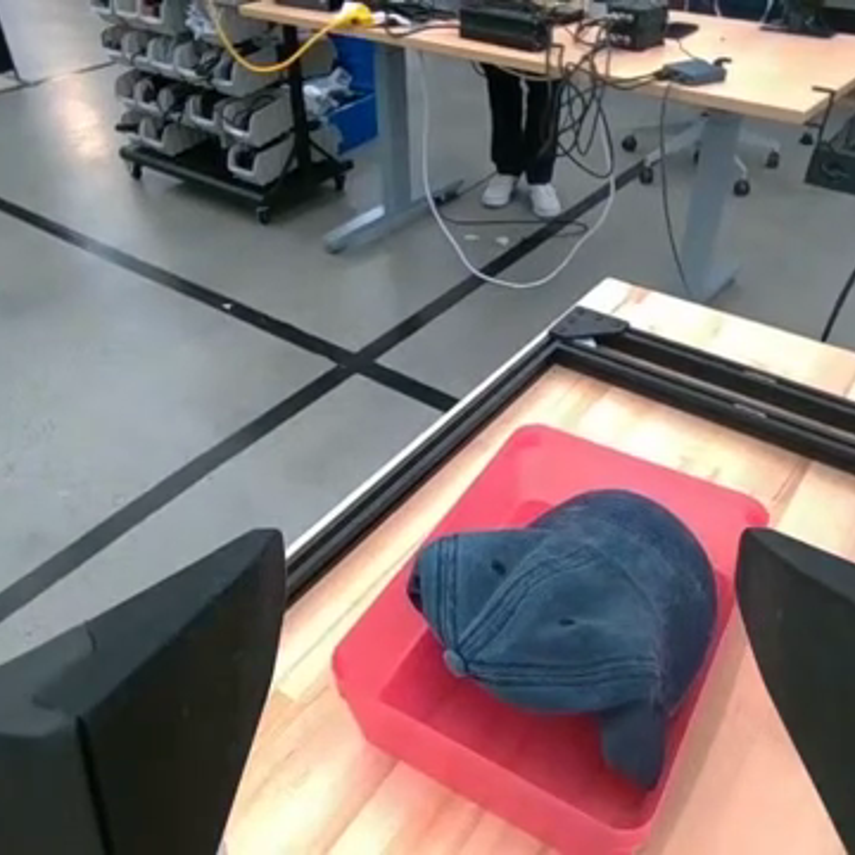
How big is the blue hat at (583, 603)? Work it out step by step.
True span ≈ 15.5 cm
Opposite edges: (468, 532), (696, 673)
Apparent span = √((696 − 468)² + (673 − 532)²) = 268 px
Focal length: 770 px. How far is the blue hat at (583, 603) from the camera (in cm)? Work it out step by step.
Distance = focal length × true span / apparent span = 770 × 15.5 / 268 = 44.5 cm
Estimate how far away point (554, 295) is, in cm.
267.2
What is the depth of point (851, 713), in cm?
8.2
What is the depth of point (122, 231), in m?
3.090
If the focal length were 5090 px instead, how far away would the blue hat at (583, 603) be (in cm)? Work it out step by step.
Distance = focal length × true span / apparent span = 5090 × 15.5 / 268 = 294.4 cm
